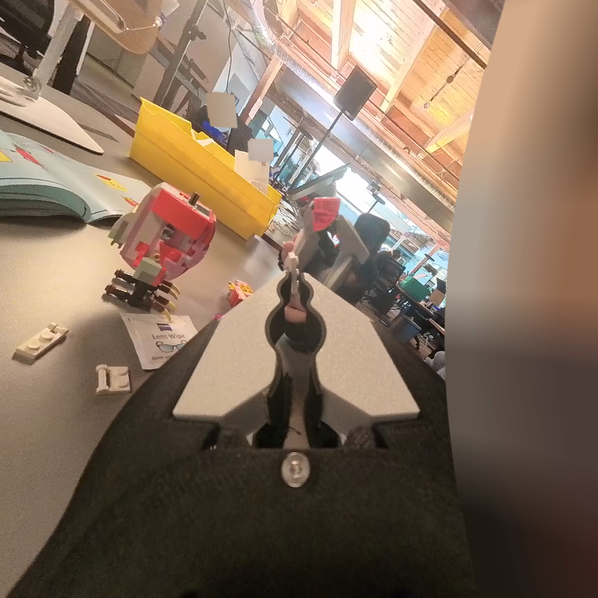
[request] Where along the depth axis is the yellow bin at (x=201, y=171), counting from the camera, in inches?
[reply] Roughly 18.7 inches.
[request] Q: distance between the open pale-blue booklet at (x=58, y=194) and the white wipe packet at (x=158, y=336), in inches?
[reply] It comes to 5.6 inches.
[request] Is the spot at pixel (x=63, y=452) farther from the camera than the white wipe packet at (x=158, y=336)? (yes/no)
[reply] no
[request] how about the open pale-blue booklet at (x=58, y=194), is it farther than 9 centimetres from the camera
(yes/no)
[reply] yes
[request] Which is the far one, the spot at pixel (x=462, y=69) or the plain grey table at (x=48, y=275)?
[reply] The spot at pixel (x=462, y=69) is further away.
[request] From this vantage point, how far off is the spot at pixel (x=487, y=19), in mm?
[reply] It's 1812 millimetres away.
